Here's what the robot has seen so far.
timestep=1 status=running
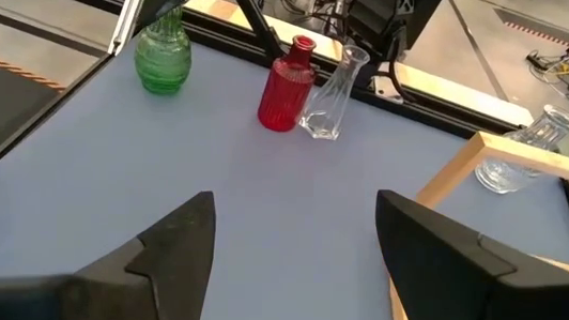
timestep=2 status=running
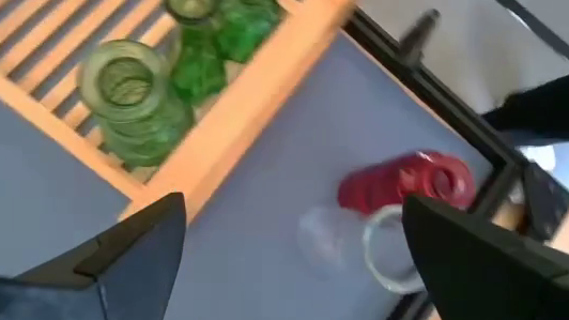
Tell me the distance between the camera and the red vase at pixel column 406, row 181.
9.1 inches.
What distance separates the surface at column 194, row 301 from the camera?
11.8 inches.
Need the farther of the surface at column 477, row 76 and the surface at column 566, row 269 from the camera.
The surface at column 477, row 76.
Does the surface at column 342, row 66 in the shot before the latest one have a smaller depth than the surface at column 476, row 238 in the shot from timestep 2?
No.
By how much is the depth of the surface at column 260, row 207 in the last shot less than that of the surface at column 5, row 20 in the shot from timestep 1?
54.7 inches.
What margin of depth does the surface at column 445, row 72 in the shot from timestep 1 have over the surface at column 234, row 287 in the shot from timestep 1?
96.6 inches.
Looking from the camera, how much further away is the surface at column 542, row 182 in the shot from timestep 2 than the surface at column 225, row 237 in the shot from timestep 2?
2.5 inches.
